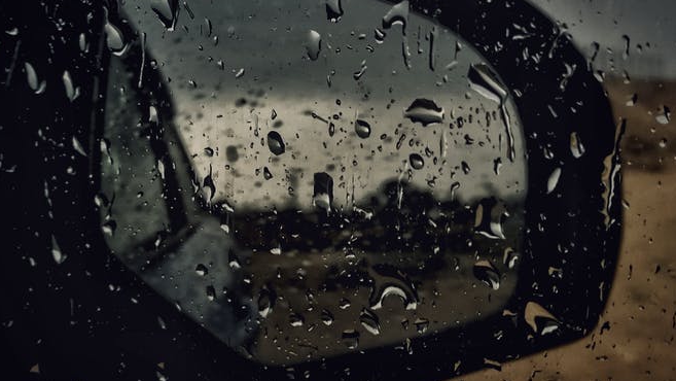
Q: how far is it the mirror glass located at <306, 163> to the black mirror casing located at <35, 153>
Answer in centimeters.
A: 11.1 centimeters
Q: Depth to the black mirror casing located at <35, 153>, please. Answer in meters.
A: 0.316 meters
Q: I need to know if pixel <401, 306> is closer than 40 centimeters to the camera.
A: Yes
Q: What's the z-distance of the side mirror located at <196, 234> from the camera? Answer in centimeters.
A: 28.2 centimeters
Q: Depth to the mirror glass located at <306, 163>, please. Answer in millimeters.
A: 262 millimeters
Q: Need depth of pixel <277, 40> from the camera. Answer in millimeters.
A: 268 millimeters
